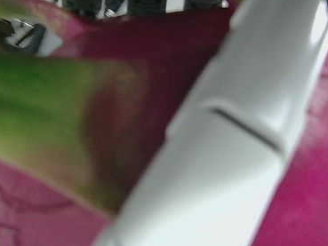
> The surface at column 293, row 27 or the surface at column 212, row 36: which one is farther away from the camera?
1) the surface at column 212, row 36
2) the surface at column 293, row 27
1
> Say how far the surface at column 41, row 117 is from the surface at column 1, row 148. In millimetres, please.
10 millimeters
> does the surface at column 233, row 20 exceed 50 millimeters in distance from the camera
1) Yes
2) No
1
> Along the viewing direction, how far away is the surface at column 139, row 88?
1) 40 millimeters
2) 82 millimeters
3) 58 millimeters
2
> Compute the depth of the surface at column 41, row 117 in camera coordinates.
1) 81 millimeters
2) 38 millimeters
1
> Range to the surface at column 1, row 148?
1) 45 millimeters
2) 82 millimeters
2
